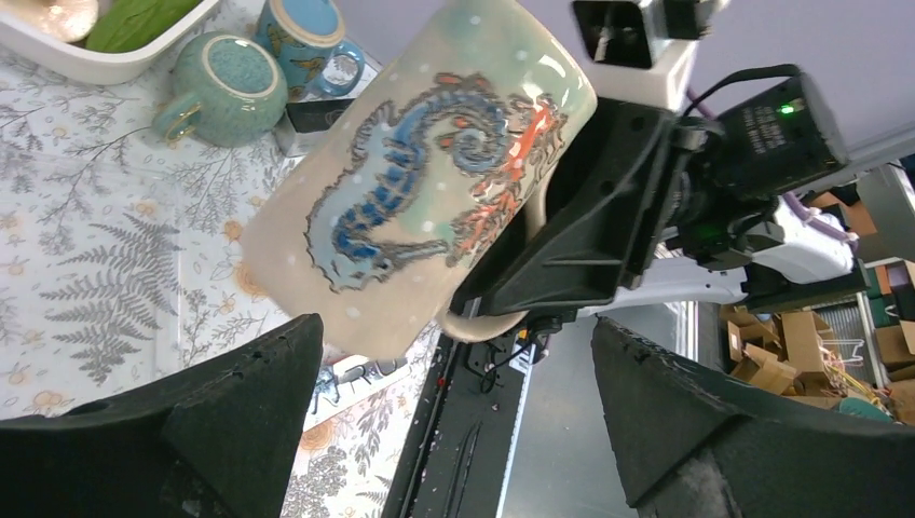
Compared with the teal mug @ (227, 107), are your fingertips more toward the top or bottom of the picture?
bottom

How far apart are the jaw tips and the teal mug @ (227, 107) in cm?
around 41.6 cm

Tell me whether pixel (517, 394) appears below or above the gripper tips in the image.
below

